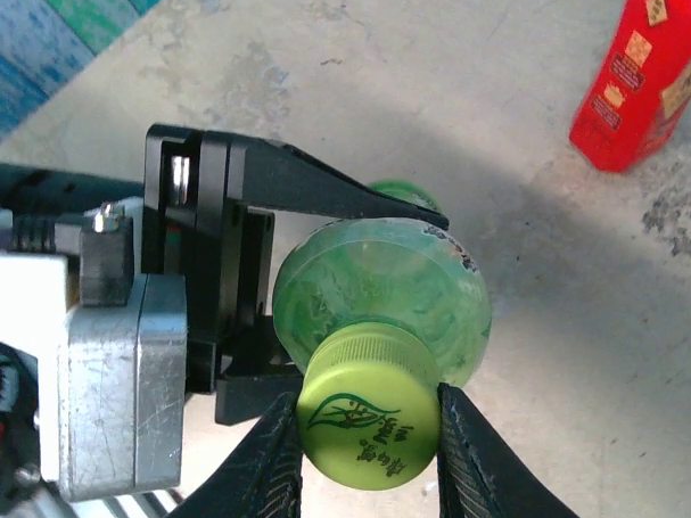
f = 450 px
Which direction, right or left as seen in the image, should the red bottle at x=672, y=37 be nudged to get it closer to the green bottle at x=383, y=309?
Left

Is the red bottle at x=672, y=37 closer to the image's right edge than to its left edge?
Yes

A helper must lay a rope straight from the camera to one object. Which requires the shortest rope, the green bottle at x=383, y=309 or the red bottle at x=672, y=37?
The green bottle

